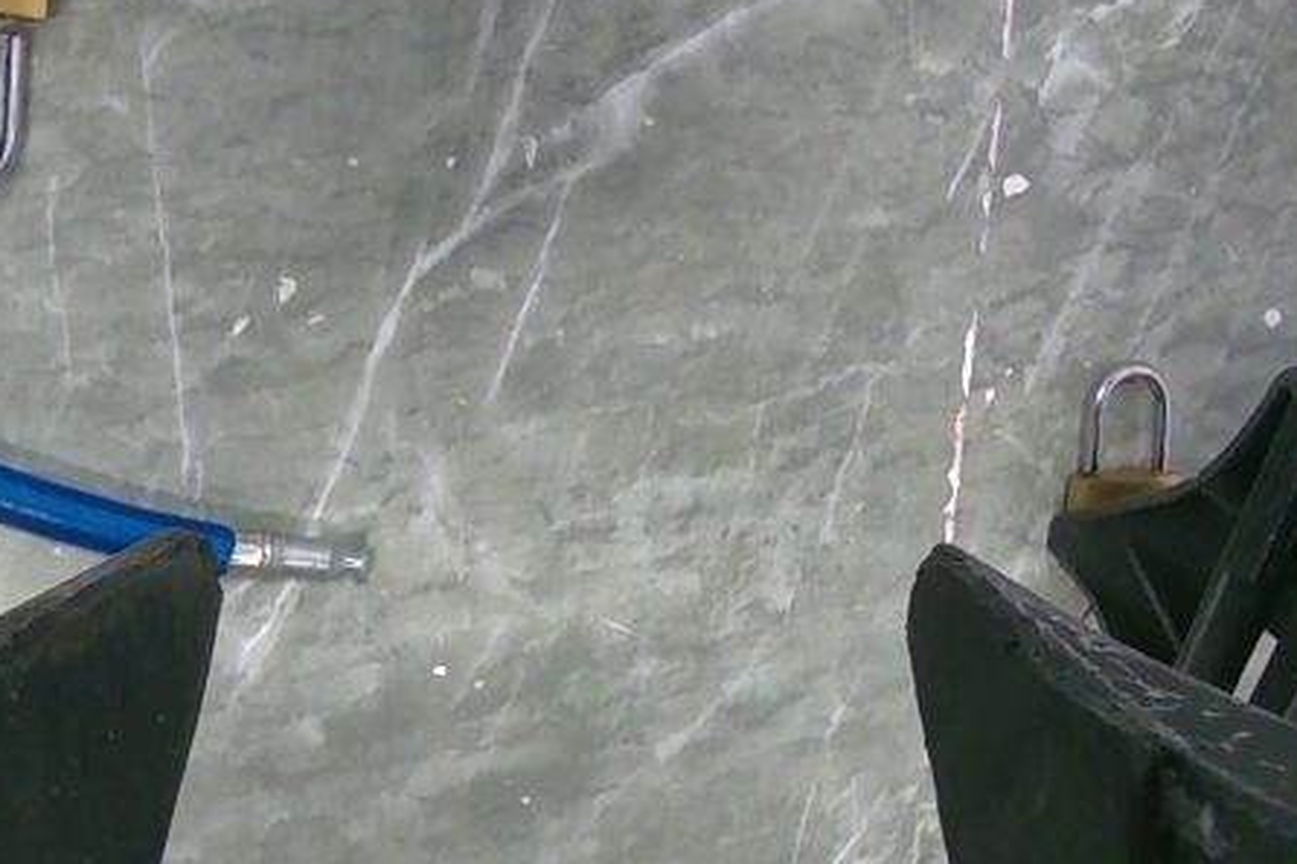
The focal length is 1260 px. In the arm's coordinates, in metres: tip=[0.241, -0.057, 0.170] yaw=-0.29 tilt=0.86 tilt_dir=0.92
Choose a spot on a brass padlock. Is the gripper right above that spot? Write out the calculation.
Brass padlock: at (1097, 493)
Where the gripper would land: (326, 417)
Gap right in the image ≈ 0.231 m
Gap up in the image ≈ -0.029 m
Image right, in the arm's axes = (cos(yaw), sin(yaw)) = (cos(-0.29), sin(-0.29)) = (0.958, -0.286)
Image up, in the arm's axes = (-sin(yaw), cos(yaw)) = (0.286, 0.958)
Move = gap right · image right + gap up · image up = 0.231 · (0.958, -0.286) + (-0.029) · (0.286, 0.958) = (0.213, -0.094) m
New position = tip + move = (0.241, -0.057) + (0.213, -0.094) = (0.454, -0.151) m
Distance to move = √(0.213² + (-0.094)²) = 0.233 m
Lined up (within 0.02 m)? 0.233 ≥ 0.02, so no
